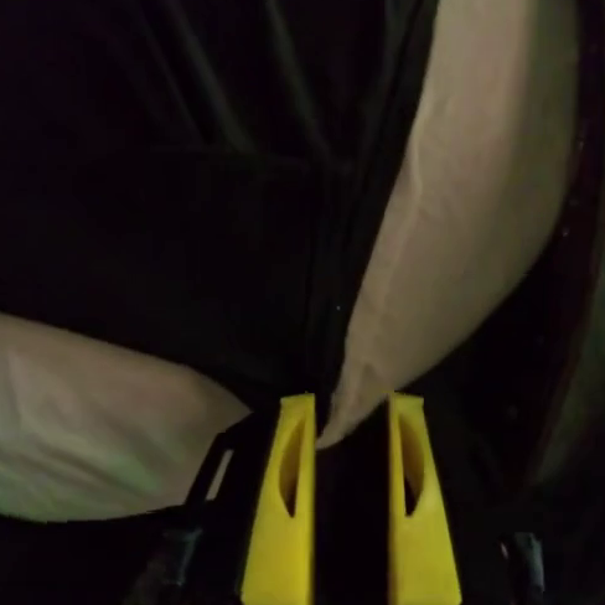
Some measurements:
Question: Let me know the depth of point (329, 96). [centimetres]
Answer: 19.8 cm

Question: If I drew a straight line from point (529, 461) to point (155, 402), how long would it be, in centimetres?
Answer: 22.3 cm

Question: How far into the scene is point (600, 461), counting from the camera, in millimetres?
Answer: 139 mm

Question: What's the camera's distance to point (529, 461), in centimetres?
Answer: 14.4 cm

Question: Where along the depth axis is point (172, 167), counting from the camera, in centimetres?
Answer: 20.7 cm

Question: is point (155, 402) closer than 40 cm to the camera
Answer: yep

